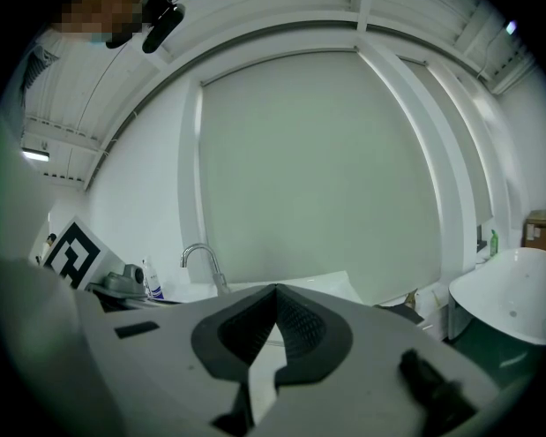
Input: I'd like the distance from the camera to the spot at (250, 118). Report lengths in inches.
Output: Around 31.7 inches
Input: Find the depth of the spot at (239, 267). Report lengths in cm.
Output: Around 79.7 centimetres
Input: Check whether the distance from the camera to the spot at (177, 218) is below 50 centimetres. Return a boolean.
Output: False
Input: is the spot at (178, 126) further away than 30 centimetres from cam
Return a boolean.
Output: True
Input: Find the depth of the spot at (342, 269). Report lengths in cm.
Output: Around 67.2 centimetres
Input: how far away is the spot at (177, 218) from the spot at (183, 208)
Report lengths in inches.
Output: Around 2.9 inches
